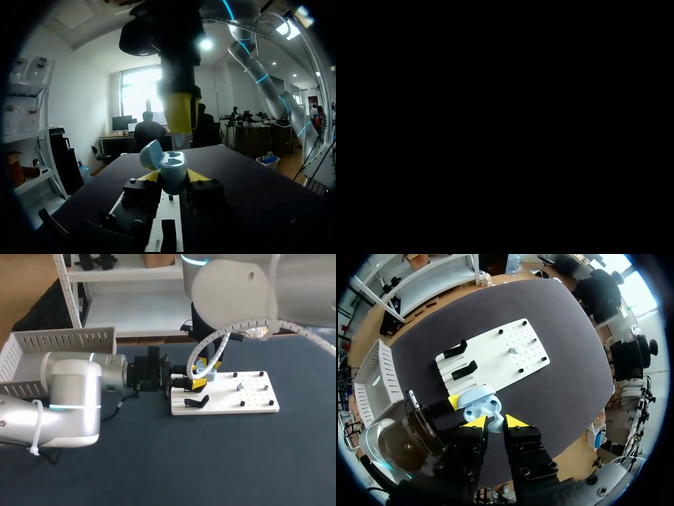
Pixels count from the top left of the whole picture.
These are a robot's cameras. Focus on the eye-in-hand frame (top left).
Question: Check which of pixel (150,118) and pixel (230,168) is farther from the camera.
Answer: Pixel (150,118) sits farther back.

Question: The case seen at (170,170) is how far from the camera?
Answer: Approximately 10 cm.

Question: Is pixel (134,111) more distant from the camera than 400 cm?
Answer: No

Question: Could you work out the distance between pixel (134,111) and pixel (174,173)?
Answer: About 287 cm apart.

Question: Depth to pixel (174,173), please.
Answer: Pixel (174,173) sits about 10 cm away.

